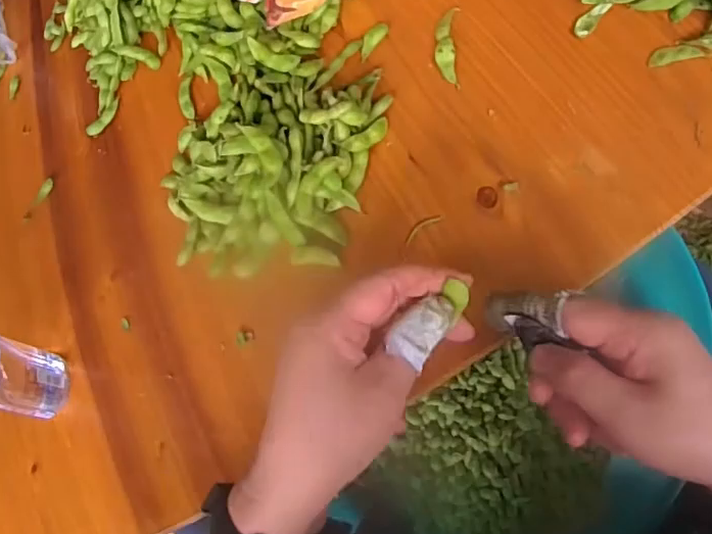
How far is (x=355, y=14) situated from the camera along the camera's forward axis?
0.483m

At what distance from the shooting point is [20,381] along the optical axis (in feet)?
1.427

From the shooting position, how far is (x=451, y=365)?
37.6cm

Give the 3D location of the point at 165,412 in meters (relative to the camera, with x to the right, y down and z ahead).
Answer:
(-0.144, 0.111, 0.446)

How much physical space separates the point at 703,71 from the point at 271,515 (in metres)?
0.379

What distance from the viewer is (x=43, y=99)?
0.622 metres

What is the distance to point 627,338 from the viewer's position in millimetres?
263

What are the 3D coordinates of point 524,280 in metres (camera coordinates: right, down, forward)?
(0.105, 0.010, 0.386)

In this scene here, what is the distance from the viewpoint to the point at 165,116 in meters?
0.532

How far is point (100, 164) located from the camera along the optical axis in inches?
21.53

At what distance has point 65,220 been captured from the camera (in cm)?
54.3

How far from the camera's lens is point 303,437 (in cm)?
27.9

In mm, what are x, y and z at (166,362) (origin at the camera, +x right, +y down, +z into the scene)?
(-144, 75, 457)
